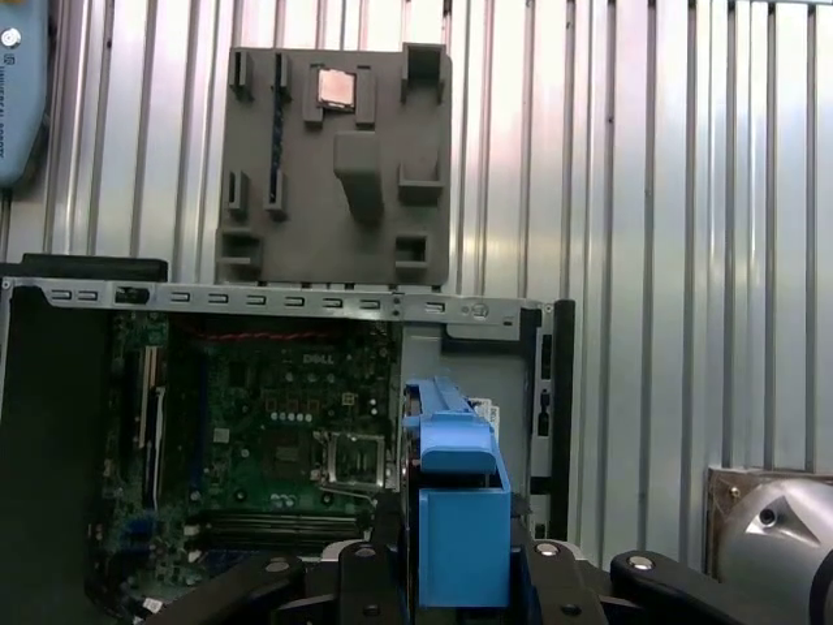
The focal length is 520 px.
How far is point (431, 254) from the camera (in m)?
0.472
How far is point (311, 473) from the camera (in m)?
0.444
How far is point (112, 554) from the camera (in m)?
0.427
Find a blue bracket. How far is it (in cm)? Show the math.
Location: (464, 521)
Edge pixels: (419, 497), (508, 489)
Span in pixels = √((508 - 419)² + (497 - 489)²) = 89 px
True span ≈ 2.1 cm
Distance from the camera = focal length · true span / span in pixels = 520 · 2.1 / 89 = 12.3 cm
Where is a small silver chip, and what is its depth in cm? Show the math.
Location: (336, 85)
Edge pixels: (336, 70), (336, 108)
Span in pixels = 108 - 70 = 38 px
True span ≈ 3.4 cm
Distance from the camera = focal length · true span / span in pixels = 520 · 3.4 / 38 = 46.5 cm
